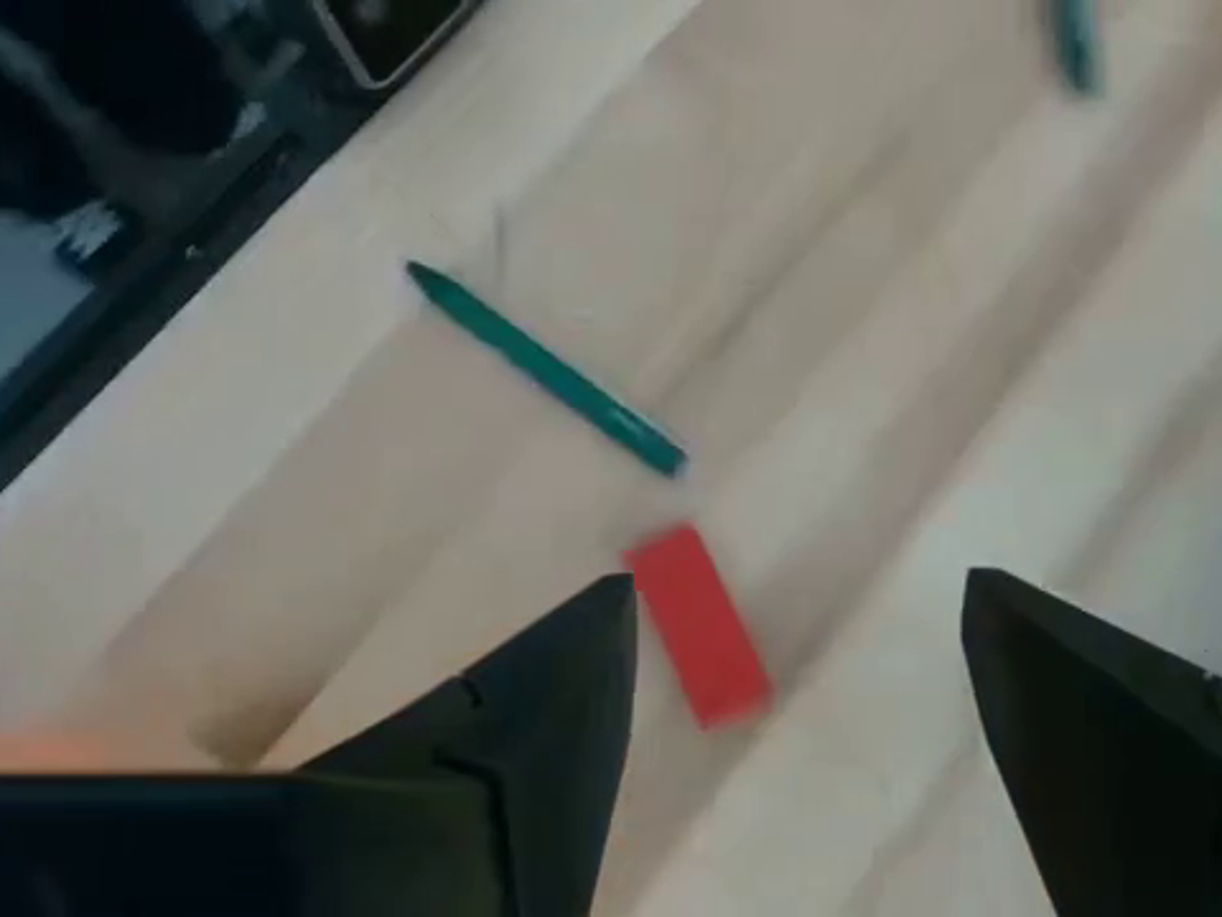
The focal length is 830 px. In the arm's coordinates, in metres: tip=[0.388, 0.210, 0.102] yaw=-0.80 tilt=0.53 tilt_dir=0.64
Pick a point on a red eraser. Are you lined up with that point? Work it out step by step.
Red eraser: pixel (696, 625)
Spot straight below the gripper: (733, 604)
Gap right in the image ≈ -0.009 m
Gap up in the image ≈ -0.005 m
Image right, in the arm's axes = (cos(yaw), sin(yaw)) = (cos(-0.80), sin(-0.80)) = (0.697, -0.717)
Image up, in the arm's axes = (-sin(yaw), cos(yaw)) = (0.717, 0.697)
Move = gap right × image right + gap up × image up = -0.009 × (0.697, -0.717) + (-0.005) × (0.717, 0.697) = (-0.010, 0.003) m
Target = tip + move = (0.388, 0.210) + (-0.010, 0.003) = (0.378, 0.213) m
Distance to move = √((-0.010)² + 0.003²) = 0.010 m
Lined up (within 0.02 m)? 0.010 < 0.02, so yes
